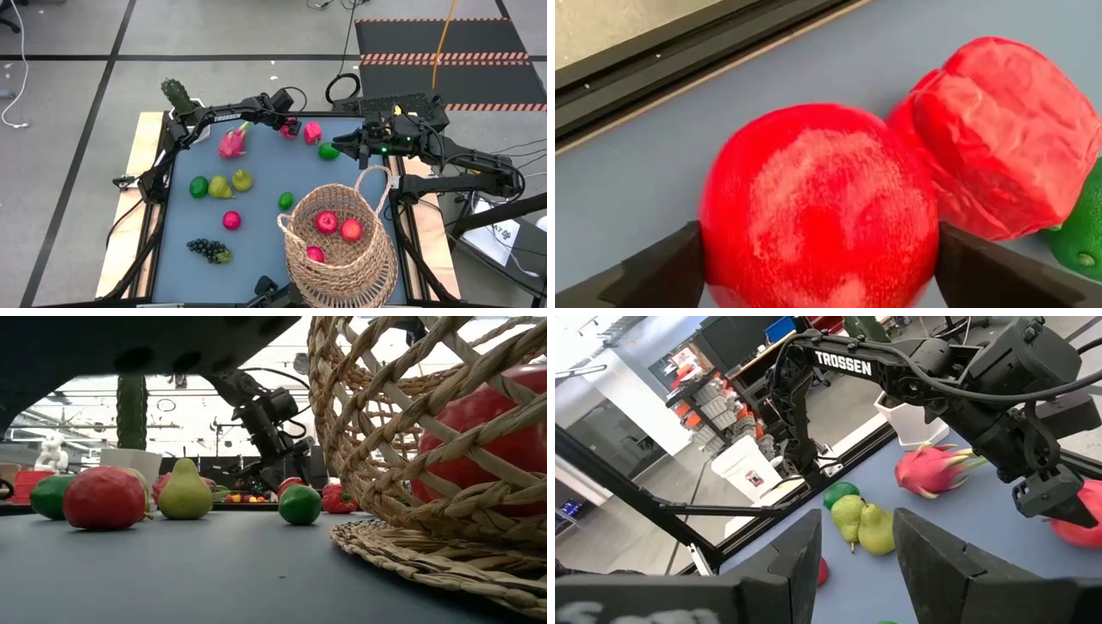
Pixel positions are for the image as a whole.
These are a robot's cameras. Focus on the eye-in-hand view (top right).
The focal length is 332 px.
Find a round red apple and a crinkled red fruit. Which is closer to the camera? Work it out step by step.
Round red apple: at (818, 222), depth ≈ 8.6 cm
Crinkled red fruit: at (1010, 133), depth ≈ 12.0 cm
Depths: 8.6 < 12.0
Closer: round red apple
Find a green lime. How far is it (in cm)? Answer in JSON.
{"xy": [1086, 235], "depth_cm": 16.1}
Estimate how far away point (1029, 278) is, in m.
0.067
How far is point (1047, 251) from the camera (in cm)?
19.5
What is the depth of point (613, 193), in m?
0.134
